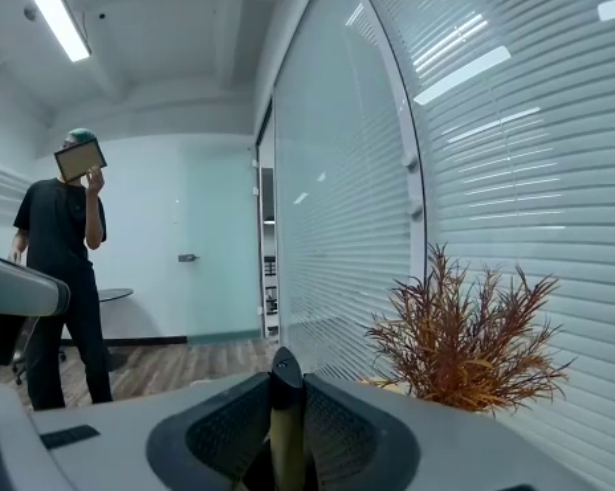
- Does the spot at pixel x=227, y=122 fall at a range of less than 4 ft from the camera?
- No.
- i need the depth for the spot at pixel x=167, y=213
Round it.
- 7 ft.
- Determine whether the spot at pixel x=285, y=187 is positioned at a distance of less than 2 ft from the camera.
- No.
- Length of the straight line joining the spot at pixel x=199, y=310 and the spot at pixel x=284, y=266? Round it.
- 5 ft.
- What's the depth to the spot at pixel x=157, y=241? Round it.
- 6 ft.
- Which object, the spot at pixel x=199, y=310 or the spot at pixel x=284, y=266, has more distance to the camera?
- The spot at pixel x=199, y=310.
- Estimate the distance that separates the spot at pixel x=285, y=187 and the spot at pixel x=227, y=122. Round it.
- 6 ft.
